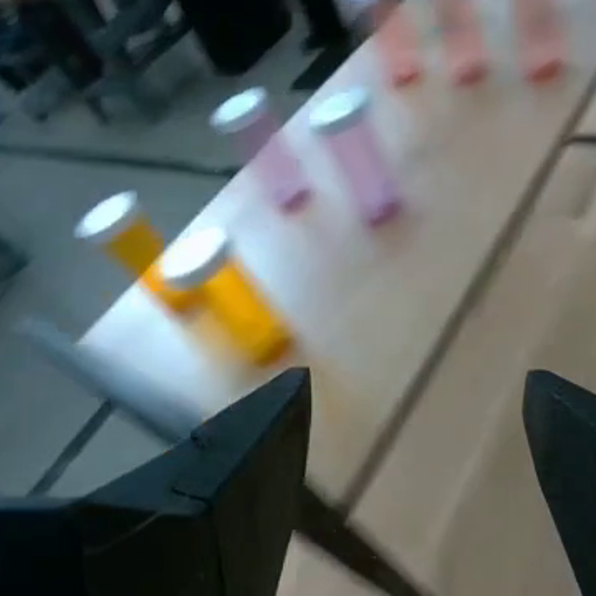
In the image, which vertical direction moves the gripper toward the white-capped pink bottle located at (538,27)?

up

Getting the white-capped pink bottle located at (538,27) to the white cap located at (194,257) means moving it which way on screen, right or left?

left

Does sliding the white cap located at (194,257) across to the white-capped pink bottle located at (538,27) bring it closer to the camera or take it farther from the camera?

farther

